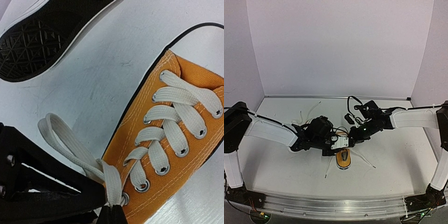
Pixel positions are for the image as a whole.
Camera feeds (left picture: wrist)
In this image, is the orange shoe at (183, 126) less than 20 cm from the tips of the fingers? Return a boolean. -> true
